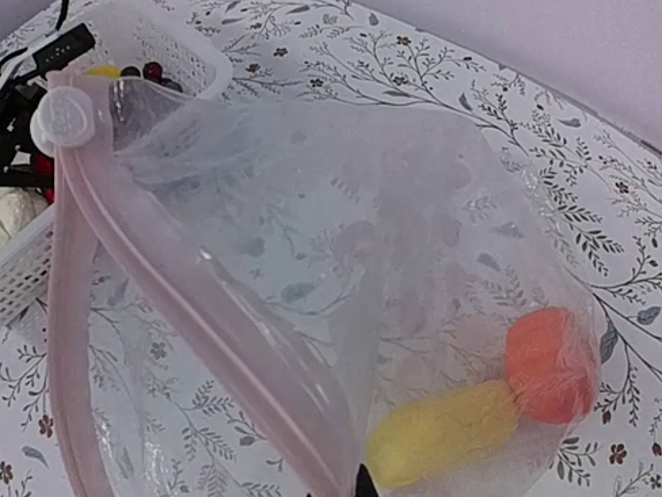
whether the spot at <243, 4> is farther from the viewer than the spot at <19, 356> yes
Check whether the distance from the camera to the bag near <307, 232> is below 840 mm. yes
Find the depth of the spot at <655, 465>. roughly 274 mm
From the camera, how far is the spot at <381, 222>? roughly 385 mm
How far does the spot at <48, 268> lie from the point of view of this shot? roughly 339 mm
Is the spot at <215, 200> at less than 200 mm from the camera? no
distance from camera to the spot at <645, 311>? roughly 336 mm
